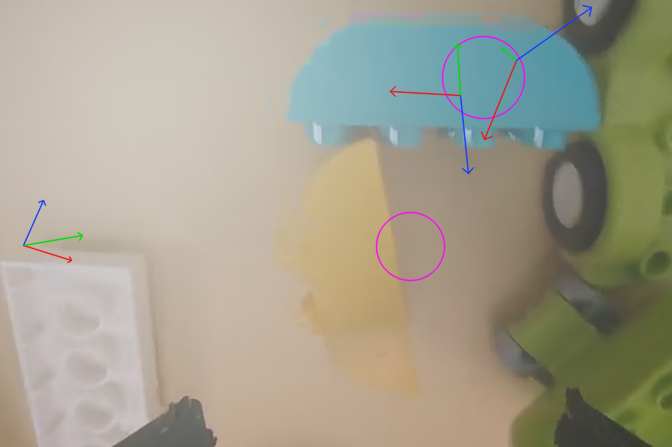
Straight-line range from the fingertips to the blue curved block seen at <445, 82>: 0.072 m.
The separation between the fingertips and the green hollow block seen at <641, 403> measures 0.065 m.
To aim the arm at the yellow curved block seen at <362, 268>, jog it 0.004 m to the left and 0.022 m up.
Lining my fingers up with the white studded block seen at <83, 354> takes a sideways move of 0.088 m to the left.
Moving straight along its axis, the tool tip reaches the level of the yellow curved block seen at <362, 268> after 0.029 m.
